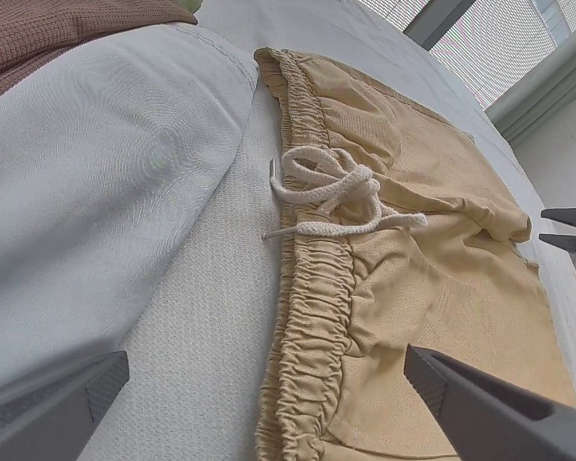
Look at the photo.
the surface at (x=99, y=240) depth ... 9.5 cm.
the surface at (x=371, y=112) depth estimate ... 25.8 cm.
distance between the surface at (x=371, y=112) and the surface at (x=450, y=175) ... 15.7 cm.
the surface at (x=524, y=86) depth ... 134.1 cm.
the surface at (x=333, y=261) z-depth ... 14.7 cm.
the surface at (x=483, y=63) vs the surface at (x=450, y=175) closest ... The surface at (x=450, y=175).
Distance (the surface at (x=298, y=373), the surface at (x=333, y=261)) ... 5.7 cm.
